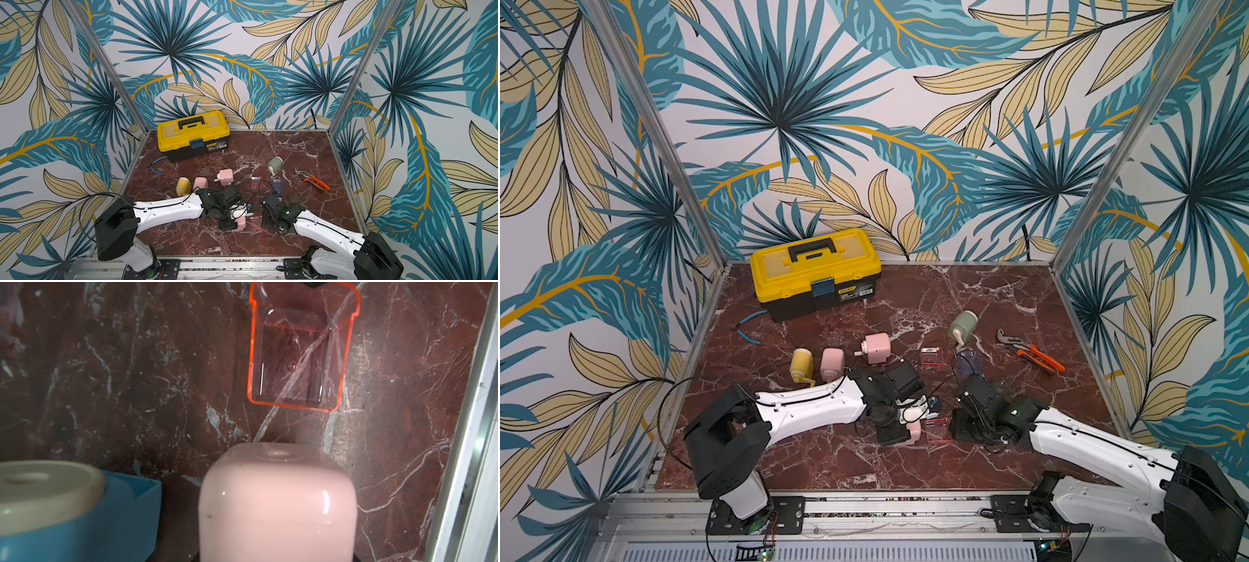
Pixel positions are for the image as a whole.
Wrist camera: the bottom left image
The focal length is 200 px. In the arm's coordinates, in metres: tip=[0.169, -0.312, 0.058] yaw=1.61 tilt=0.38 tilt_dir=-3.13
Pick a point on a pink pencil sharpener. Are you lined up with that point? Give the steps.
Pink pencil sharpener: at (277, 528)
Going straight down, the gripper lands at: (273, 502)
Gap right in the picture ≈ 0.001 m
Gap up in the picture ≈ 0.026 m (measured parallel to the ground, though from here the point appears below the landing spot)
Picture right, in the arm's axes = (cos(yaw), sin(yaw)) = (cos(1.61), sin(1.61)) = (-0.039, 0.999)
Picture up, in the arm's axes = (-sin(yaw), cos(yaw)) = (-0.999, -0.039)
Move = gap right × picture right + gap up × picture up = 0.001 × (-0.039, 0.999) + 0.026 × (-0.999, -0.039) = (-0.026, 0.000) m
New position = tip + move = (0.169, -0.312) + (-0.026, 0.000) = (0.143, -0.312) m
Length of the move = √((-0.026)² + 0.000²) = 0.026 m
Lined up (within 0.02 m)? 0.026 ≥ 0.02, so no
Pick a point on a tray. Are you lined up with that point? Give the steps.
Tray: at (300, 352)
Going straight down, the gripper lands at: (273, 502)
Gap right in the picture ≈ 0.020 m
Gap up in the picture ≈ 0.098 m
Picture right, in the arm's axes = (cos(yaw), sin(yaw)) = (cos(1.61), sin(1.61)) = (-0.039, 0.999)
Picture up, in the arm's axes = (-sin(yaw), cos(yaw)) = (-0.999, -0.039)
Move = gap right × picture right + gap up × picture up = 0.020 × (-0.039, 0.999) + 0.098 × (-0.999, -0.039) = (-0.099, 0.016) m
New position = tip + move = (0.169, -0.312) + (-0.099, 0.016) = (0.070, -0.296) m
Length of the move = √((-0.099)² + 0.016²) = 0.100 m
Lined up (within 0.02 m)? 0.100 ≥ 0.02, so no
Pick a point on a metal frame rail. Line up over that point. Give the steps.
Metal frame rail: at (494, 473)
Going straight down, the gripper lands at: (273, 502)
Gap right in the picture ≈ 0.161 m
Gap up in the picture ≈ 0.019 m
Picture right, in the arm's axes = (cos(yaw), sin(yaw)) = (cos(1.61), sin(1.61)) = (-0.039, 0.999)
Picture up, in the arm's axes = (-sin(yaw), cos(yaw)) = (-0.999, -0.039)
Move = gap right × picture right + gap up × picture up = 0.161 × (-0.039, 0.999) + 0.019 × (-0.999, -0.039) = (-0.025, 0.160) m
New position = tip + move = (0.169, -0.312) + (-0.025, 0.160) = (0.144, -0.152) m
Length of the move = √((-0.025)² + 0.160²) = 0.162 m
Lined up already (within 0.02 m)? 0.162 ≥ 0.02, so no
